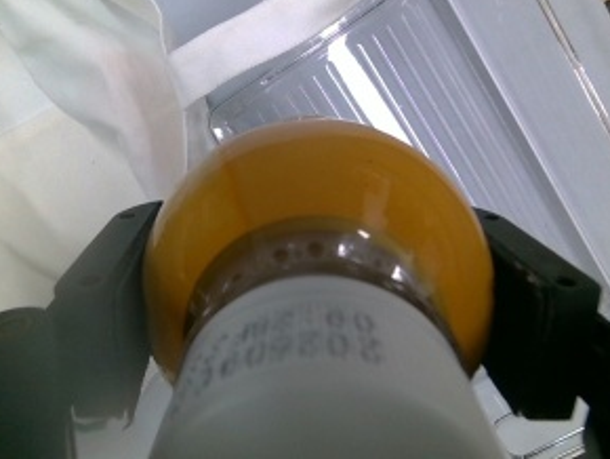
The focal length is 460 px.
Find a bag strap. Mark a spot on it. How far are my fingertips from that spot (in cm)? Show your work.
Where the fingertips would meet: at (298, 232), depth ≈ 11.2 cm
Bag strap: at (257, 34), depth ≈ 19.6 cm
Ahead = object depth − fingertip depth = 19.6 − 11.2 = 8.4 cm
Right of the fingertips ≈ -1.1 cm
Down from the fingertips ≈ -8.0 cm
Distance = √(ahead² + right² + down²) = √(8.4² + (-1.1)² + (-8.0)²) = 11.7 cm
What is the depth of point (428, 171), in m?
0.080
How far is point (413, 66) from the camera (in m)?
0.281
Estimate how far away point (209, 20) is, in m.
0.281
